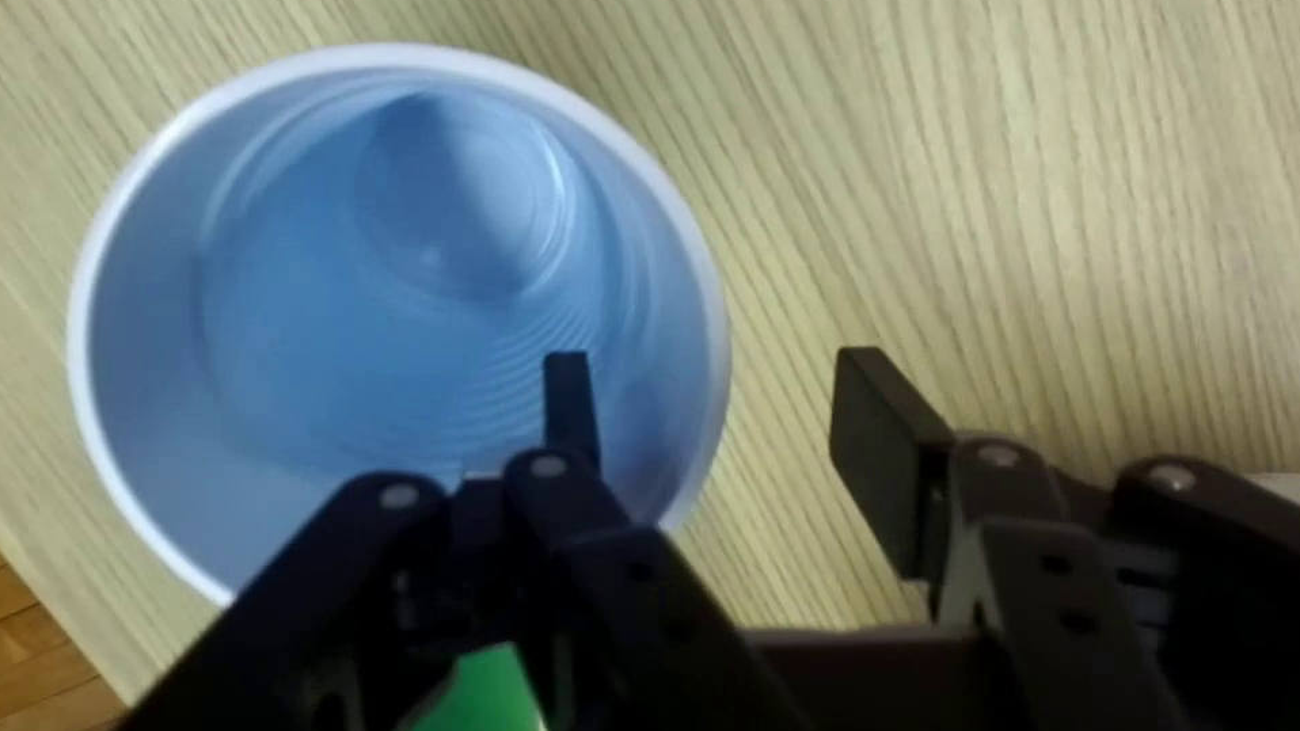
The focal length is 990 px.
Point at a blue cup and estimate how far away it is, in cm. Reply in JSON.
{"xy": [392, 223], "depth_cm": 24.5}
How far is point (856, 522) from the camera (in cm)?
28.1
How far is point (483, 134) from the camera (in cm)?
24.0
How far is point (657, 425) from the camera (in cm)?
15.8
